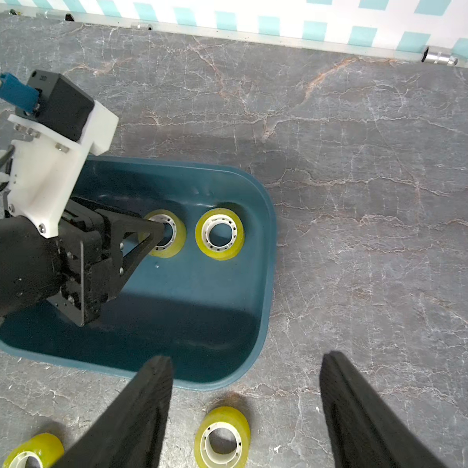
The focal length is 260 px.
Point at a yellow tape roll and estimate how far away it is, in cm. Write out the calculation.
Location: (224, 418)
Opposite edges: (195, 437), (250, 437)
Size in pixels = 250 − 195 = 55 px
True size ≈ 4.7 cm
Depth = focal length × true size / size in pixels = 260 × 4.7 / 55 = 22.2 cm
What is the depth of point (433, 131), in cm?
28.6
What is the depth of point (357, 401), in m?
0.07
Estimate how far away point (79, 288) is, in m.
0.18
